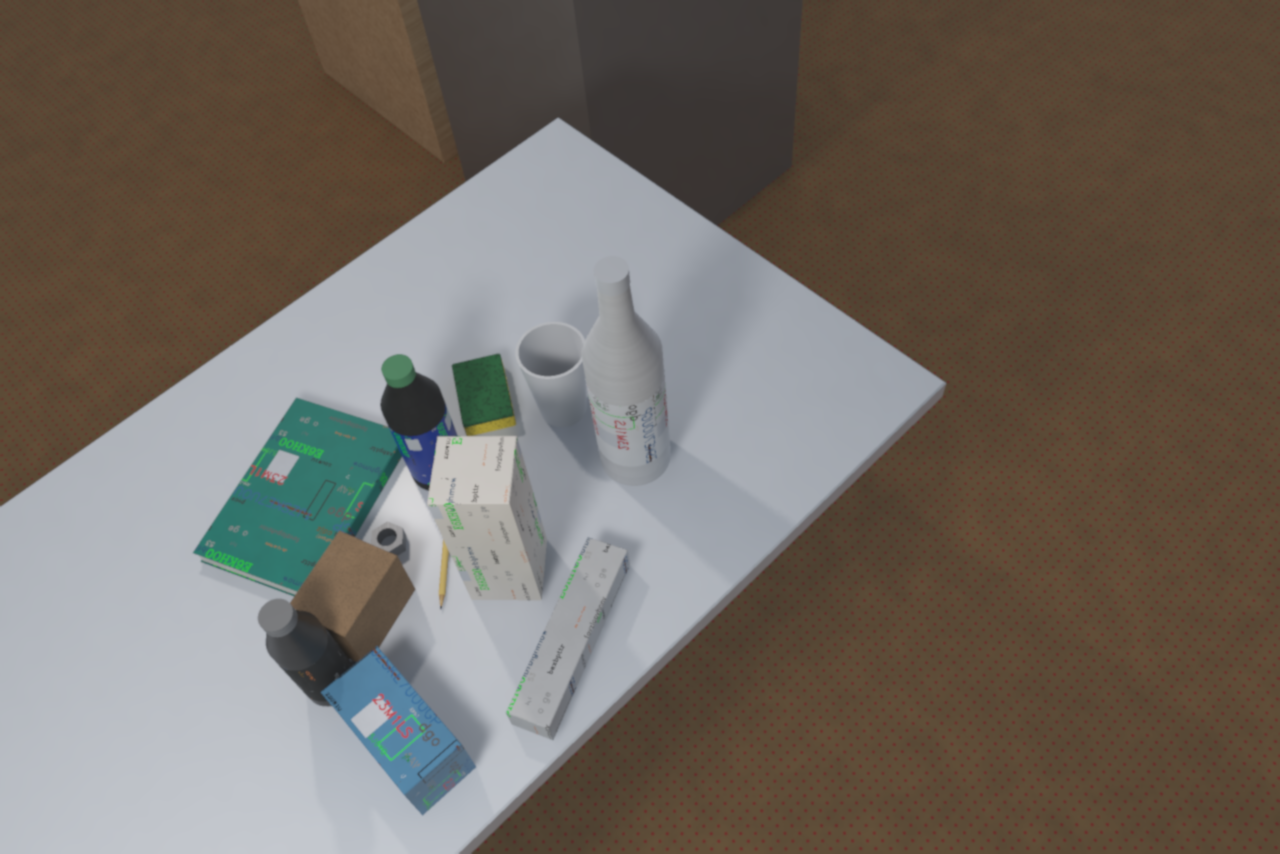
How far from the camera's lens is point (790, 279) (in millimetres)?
1312

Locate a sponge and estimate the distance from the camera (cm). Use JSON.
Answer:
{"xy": [483, 395], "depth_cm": 121.8}

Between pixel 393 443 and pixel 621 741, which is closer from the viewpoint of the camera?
pixel 393 443

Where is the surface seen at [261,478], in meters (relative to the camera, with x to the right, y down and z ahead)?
(-0.403, 0.055, 1.183)

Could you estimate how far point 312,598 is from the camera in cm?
103.9

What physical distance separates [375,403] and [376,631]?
0.29 m

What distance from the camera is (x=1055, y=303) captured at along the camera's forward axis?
2295mm

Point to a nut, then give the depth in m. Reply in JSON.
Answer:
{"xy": [386, 532], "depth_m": 1.151}

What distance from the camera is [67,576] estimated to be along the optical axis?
1.16 m

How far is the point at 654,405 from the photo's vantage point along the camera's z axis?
1.07m

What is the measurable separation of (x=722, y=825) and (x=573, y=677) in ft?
2.83

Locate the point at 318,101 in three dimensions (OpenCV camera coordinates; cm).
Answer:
(-80.7, -81.7, 279.0)

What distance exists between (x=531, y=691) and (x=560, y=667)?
3.4cm

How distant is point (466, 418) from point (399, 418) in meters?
0.14

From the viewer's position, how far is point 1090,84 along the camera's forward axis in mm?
2642

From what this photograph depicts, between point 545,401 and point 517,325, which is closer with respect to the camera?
point 545,401

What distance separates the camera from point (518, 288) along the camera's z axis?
52.43 inches

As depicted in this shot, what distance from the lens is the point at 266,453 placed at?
3.937 ft

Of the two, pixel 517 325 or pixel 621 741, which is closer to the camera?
pixel 517 325
